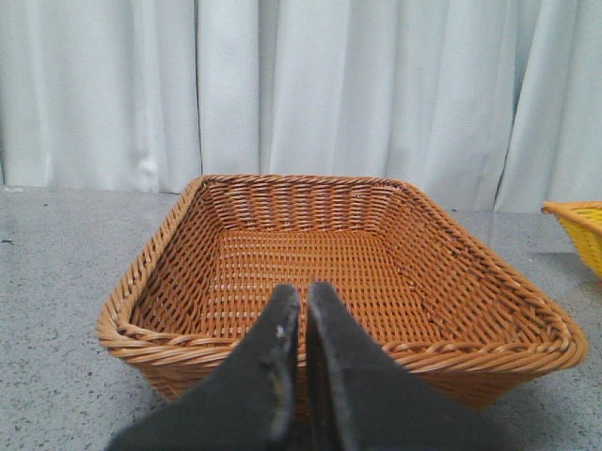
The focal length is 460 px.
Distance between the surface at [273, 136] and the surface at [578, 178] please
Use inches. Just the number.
18.1
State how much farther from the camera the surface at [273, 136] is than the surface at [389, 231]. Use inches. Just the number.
6.5
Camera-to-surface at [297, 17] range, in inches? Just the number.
23.8
